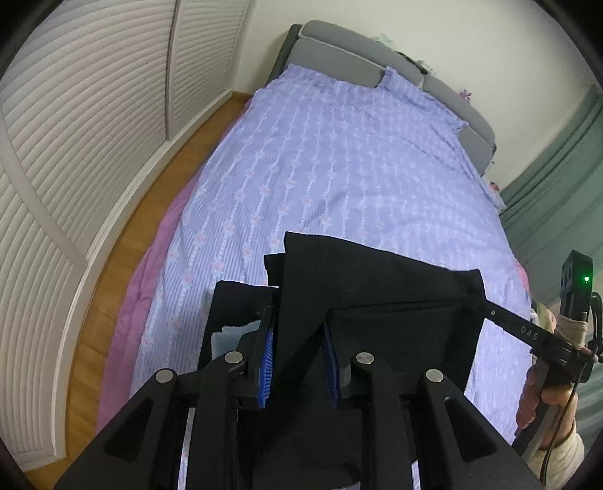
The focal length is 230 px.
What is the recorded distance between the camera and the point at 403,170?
2.568ft

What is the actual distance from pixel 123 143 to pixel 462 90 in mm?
2343

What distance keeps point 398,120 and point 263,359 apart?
1.291 metres

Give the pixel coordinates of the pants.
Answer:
(384,297)

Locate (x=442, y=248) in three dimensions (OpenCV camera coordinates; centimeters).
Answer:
(45.7, -2.7, 63.6)

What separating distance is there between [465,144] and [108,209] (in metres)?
2.253

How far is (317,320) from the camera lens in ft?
0.327

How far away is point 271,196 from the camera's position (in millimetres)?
519

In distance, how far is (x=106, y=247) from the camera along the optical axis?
0.753 metres

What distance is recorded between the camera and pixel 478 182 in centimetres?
120.1

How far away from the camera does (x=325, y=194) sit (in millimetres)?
566

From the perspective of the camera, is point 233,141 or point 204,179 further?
point 233,141

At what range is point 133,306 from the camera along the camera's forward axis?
1.460 feet

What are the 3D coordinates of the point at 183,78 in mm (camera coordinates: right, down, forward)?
(-626, -976, 864)

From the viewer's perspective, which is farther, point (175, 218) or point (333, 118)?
point (333, 118)

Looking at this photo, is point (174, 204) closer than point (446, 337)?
No

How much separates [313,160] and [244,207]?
271mm

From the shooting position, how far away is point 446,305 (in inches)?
6.76
